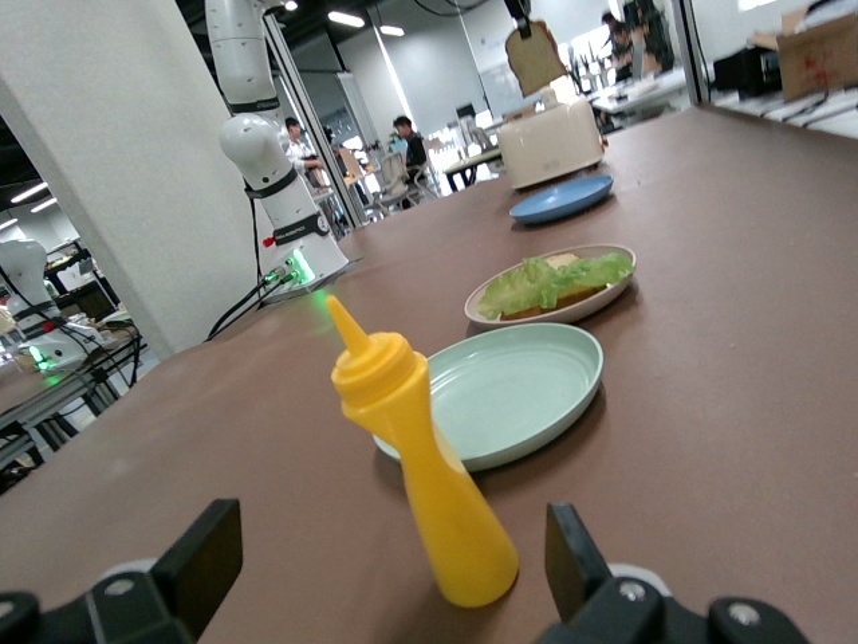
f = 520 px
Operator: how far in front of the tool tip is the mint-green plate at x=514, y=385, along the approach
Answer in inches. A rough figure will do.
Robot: About 11 inches.
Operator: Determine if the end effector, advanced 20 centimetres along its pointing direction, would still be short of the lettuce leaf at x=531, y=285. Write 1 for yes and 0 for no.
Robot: 1
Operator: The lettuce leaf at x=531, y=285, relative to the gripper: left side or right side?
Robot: Right.
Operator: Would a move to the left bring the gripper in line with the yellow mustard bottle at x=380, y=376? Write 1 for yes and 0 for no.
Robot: 1
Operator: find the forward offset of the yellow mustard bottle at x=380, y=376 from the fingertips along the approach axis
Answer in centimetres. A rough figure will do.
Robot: About 6 centimetres.
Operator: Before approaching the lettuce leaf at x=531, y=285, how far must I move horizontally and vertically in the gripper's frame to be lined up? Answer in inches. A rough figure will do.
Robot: Right: 5 inches, up: 2 inches.
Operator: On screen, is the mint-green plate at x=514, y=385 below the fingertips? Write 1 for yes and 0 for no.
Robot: 0.
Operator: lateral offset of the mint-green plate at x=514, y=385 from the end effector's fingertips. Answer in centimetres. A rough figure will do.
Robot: Right: 8 centimetres.
